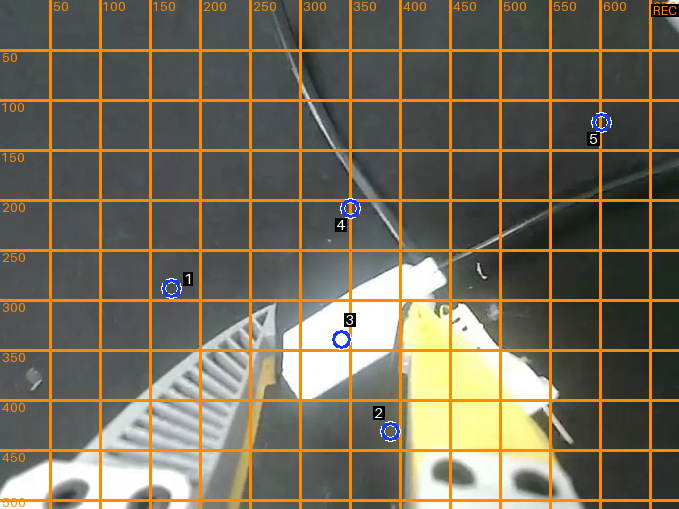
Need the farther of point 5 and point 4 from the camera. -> point 4
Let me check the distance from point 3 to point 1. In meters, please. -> about 0.072 m
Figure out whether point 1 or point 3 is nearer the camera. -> point 3
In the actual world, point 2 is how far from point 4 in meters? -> about 0.074 m
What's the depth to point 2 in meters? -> about 0.156 m
